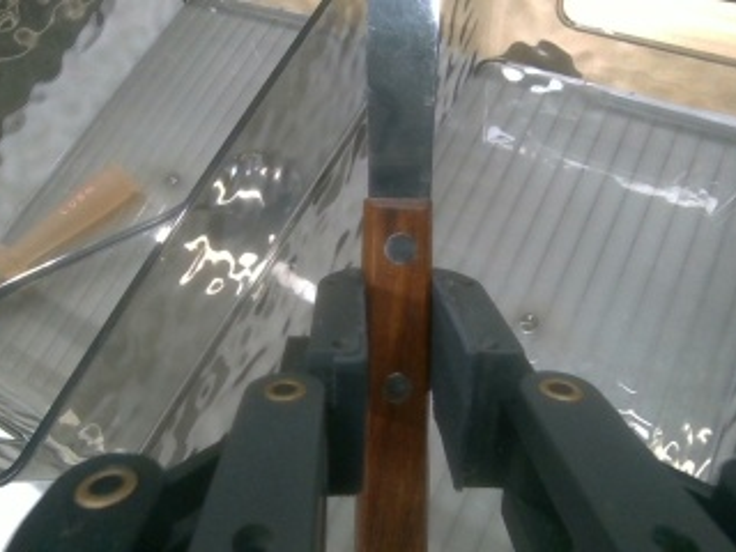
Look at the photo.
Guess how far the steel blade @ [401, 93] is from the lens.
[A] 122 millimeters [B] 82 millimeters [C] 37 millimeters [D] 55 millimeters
B
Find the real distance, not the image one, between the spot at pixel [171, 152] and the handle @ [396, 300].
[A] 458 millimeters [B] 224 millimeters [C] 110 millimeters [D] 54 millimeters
B
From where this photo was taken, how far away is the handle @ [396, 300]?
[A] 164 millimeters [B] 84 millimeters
B
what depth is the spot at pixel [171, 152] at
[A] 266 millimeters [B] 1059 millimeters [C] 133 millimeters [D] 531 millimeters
A
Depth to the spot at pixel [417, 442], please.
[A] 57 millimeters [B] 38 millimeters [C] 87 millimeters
C
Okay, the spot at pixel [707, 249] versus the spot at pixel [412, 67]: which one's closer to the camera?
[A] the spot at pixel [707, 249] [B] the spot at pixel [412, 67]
B
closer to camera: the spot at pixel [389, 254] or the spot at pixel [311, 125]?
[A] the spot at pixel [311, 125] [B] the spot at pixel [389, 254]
B
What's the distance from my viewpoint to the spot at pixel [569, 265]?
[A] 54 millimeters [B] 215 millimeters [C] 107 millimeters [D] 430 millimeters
B
